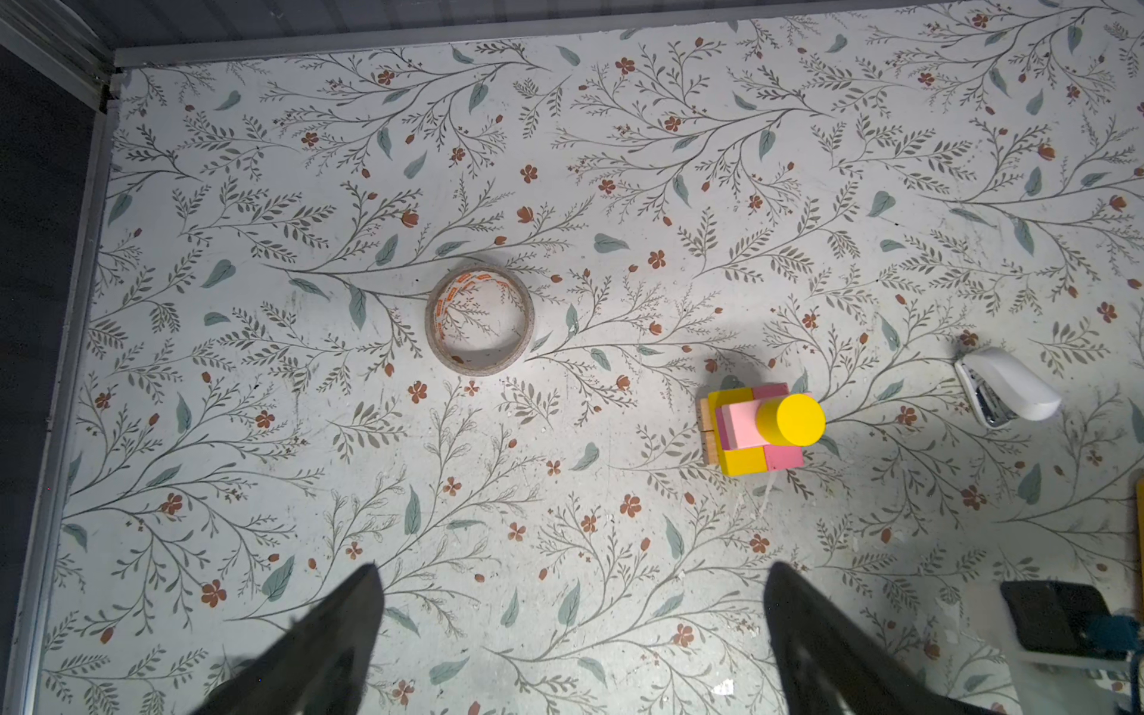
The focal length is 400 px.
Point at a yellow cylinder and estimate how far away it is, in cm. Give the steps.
Location: (792, 418)
Opposite edges: (790, 395), (790, 445)
Apparent size = 445 − 395 = 50 px
Physical size ≈ 2.9 cm
Distance = focal length × physical size / apparent size = 400 × 2.9 / 50 = 23.2 cm
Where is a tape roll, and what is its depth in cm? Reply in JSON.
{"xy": [478, 311], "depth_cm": 35.4}
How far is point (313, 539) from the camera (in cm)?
31.9
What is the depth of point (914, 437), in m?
0.335
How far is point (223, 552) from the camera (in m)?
0.317
